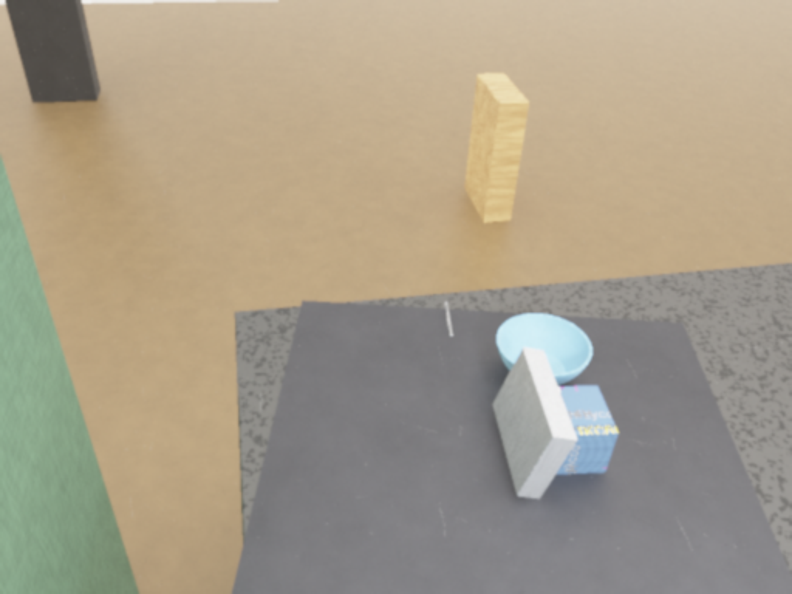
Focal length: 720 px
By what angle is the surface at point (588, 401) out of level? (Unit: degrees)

0°.

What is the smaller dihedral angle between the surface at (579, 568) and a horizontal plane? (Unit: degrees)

0°.

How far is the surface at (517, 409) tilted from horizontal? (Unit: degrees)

75°.

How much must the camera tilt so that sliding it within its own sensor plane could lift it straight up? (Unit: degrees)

37°.

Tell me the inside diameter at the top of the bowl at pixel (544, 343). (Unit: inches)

4 inches.

